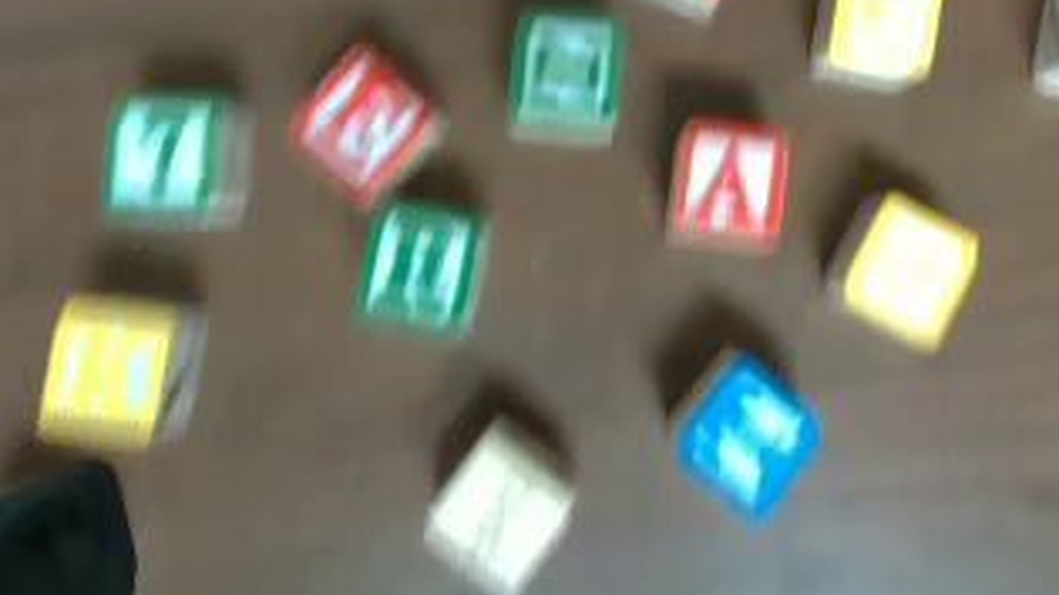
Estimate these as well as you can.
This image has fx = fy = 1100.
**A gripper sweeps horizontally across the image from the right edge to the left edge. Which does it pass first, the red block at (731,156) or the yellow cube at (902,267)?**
The yellow cube.

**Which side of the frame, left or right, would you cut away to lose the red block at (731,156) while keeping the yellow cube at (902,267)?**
Left.

